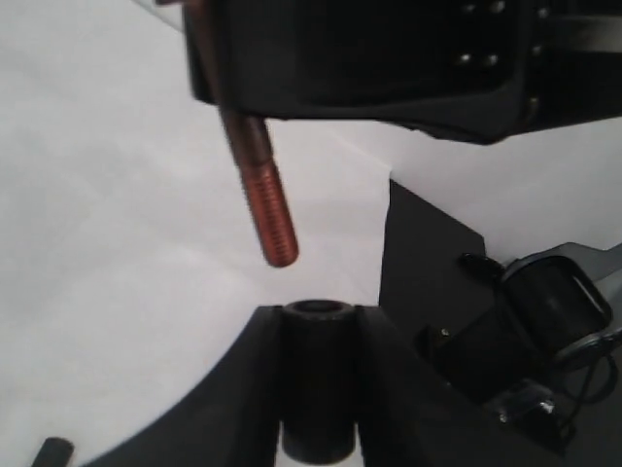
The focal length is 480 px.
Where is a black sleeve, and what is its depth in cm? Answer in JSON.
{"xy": [317, 388], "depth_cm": 10.3}
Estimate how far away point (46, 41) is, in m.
0.542
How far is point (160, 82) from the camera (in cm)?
60.4
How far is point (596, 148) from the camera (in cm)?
63.8
